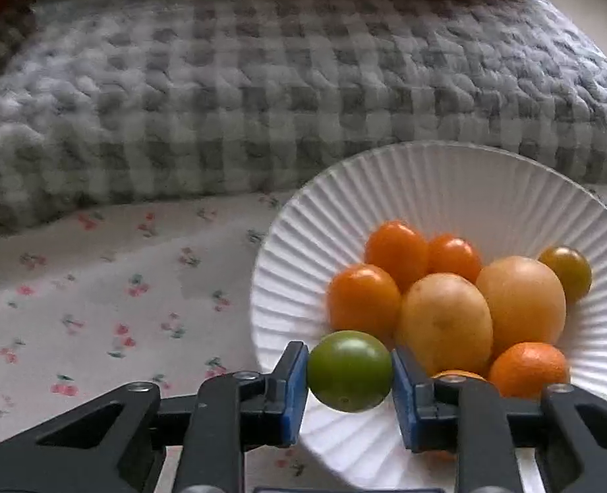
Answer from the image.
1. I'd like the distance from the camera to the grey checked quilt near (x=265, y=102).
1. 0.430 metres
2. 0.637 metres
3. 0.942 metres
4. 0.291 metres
4.
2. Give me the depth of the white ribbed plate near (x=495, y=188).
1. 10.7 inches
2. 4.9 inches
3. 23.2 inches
1.
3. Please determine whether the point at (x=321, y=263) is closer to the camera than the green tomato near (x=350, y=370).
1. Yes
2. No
2.
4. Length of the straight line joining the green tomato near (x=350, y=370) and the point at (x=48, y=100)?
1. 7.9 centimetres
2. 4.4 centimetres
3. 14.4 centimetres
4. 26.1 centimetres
4.
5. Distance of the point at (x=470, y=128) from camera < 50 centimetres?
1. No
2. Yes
2.
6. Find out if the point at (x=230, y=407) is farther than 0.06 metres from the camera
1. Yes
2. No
1.
